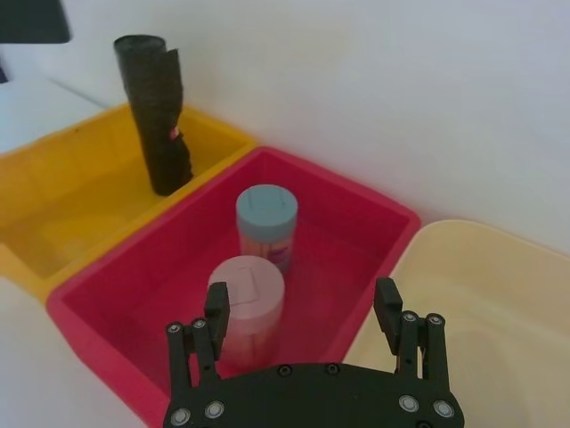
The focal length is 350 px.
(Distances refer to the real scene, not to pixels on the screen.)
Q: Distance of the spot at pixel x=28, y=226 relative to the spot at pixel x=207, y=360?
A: 32.5 cm.
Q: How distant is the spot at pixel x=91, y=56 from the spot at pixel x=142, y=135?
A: 22.7 cm.
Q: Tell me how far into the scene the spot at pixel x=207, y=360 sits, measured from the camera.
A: 13.1 cm.
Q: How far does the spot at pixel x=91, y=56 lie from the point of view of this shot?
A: 46.9 cm.
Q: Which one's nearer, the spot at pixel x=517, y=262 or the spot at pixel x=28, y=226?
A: The spot at pixel x=517, y=262.
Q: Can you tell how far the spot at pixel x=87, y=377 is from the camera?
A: 26.0 cm.
